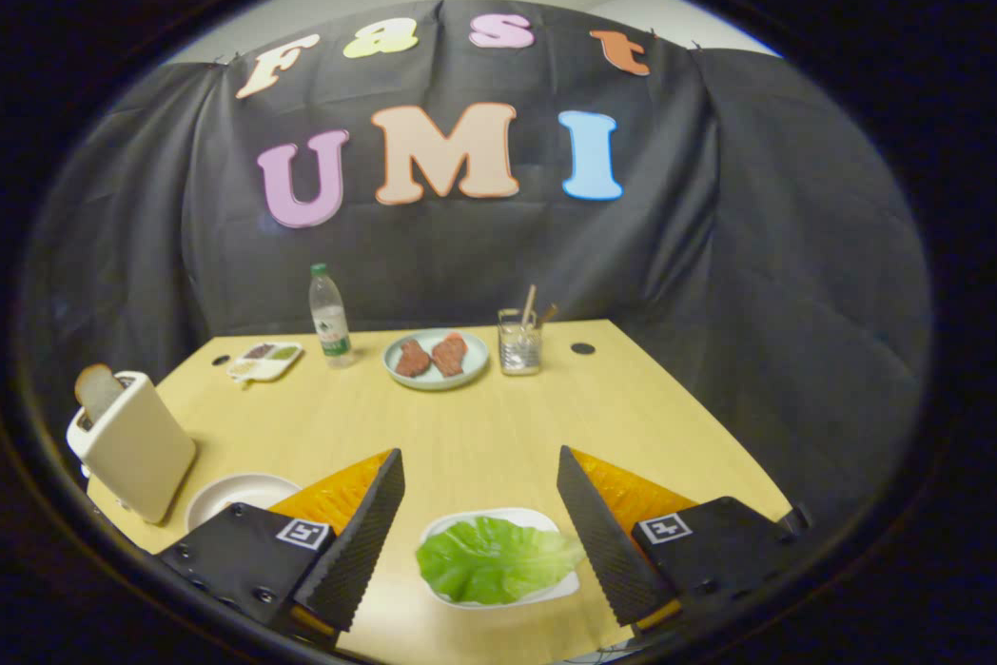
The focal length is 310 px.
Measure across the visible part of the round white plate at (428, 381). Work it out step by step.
True size ≈ 21.2 cm
Opposite edges: (383, 359), (487, 359)
Apparent size = 487 - 383 = 104 px
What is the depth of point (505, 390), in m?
0.549
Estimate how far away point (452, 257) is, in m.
0.811
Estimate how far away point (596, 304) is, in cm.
87.0
